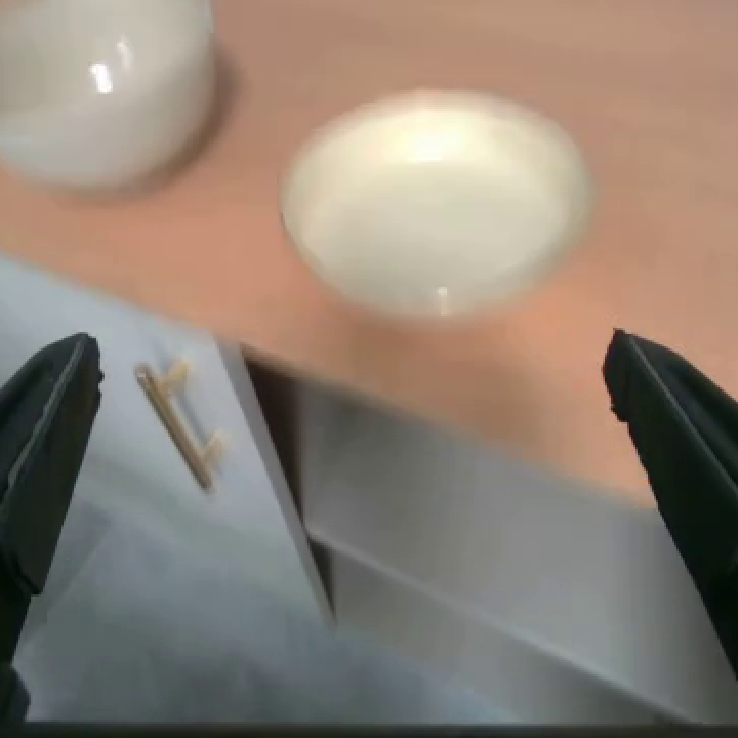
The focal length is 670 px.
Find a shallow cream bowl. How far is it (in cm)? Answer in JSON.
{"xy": [435, 195], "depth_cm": 36.6}
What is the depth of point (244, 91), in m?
0.453
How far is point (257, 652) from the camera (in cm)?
94.5
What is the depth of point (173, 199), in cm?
39.4
